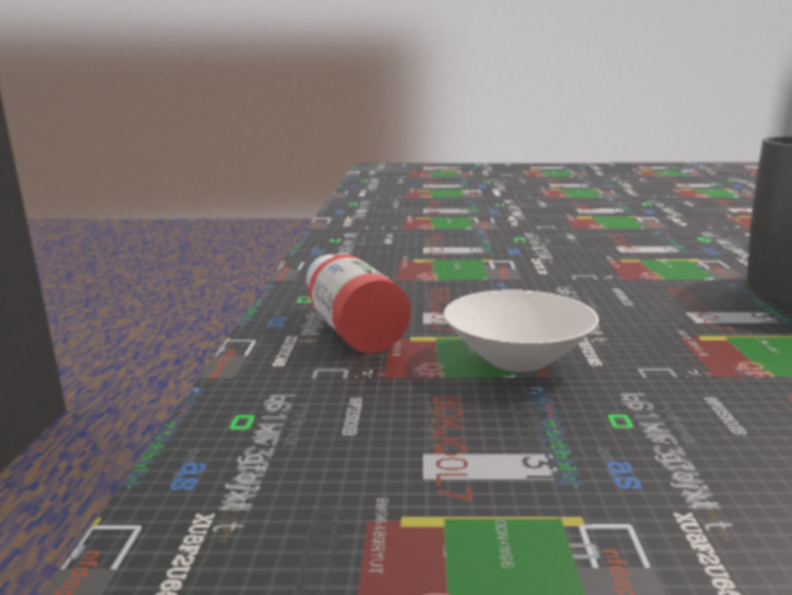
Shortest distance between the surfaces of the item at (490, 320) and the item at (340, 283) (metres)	0.022
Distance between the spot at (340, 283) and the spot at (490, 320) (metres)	0.091
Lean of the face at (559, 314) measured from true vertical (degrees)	41
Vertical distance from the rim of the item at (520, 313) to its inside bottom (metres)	0.025
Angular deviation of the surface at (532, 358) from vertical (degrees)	43
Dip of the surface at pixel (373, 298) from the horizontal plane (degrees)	90
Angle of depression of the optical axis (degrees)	19
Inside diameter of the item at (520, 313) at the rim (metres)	0.082
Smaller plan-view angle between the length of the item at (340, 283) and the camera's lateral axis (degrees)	67
